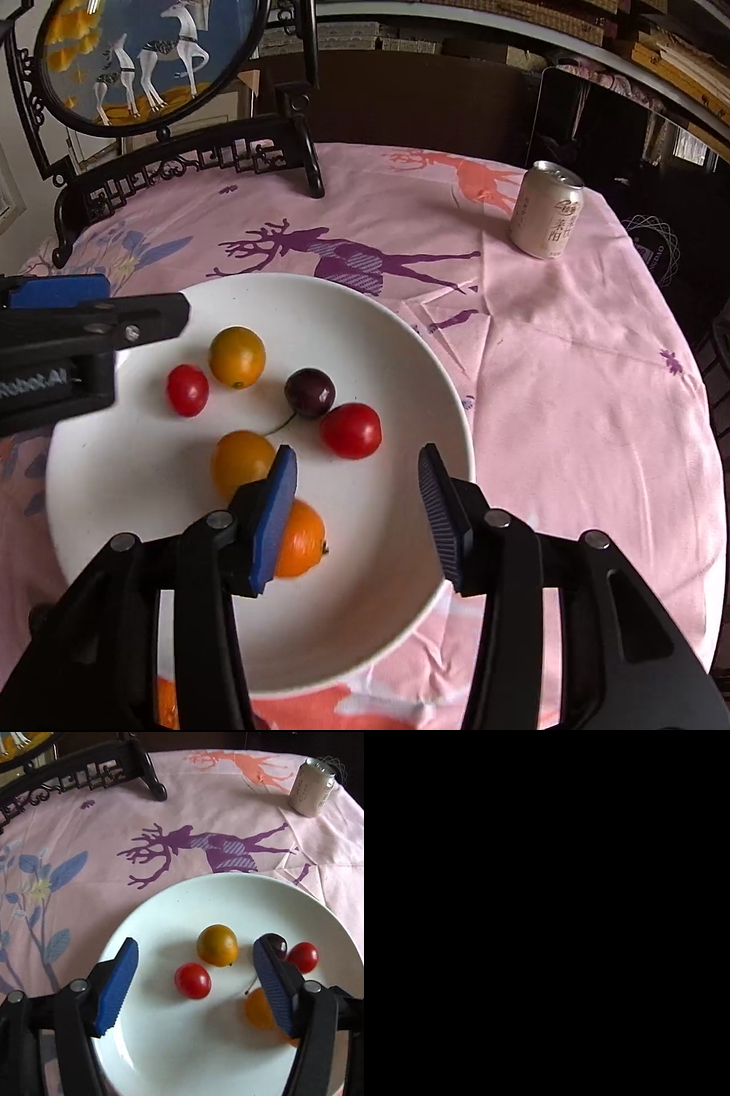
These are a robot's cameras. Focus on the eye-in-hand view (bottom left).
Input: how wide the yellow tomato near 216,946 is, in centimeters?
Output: Close to 3.5 cm.
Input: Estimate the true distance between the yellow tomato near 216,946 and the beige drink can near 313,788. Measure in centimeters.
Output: Looks like 28.9 cm.
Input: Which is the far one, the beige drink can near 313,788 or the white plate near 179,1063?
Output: It would be the beige drink can.
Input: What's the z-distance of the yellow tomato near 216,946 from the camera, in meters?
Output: 0.180 m, roughly.
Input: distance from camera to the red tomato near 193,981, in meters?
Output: Around 0.168 m.
